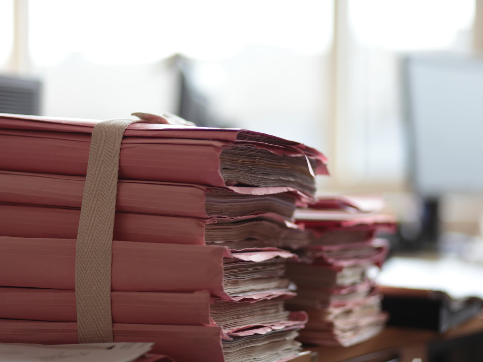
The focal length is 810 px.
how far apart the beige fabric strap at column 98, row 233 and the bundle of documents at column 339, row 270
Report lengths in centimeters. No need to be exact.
Approximately 41 centimeters.
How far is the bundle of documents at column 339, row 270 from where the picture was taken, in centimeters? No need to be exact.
The camera is 125 centimeters from the bundle of documents at column 339, row 270.
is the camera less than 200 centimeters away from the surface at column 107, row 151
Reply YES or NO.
YES.
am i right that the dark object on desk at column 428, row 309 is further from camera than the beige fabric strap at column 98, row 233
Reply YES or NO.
YES.
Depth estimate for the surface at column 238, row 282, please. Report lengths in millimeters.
About 1070 millimeters from the camera.
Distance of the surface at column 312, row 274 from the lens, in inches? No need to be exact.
Approximately 50 inches.
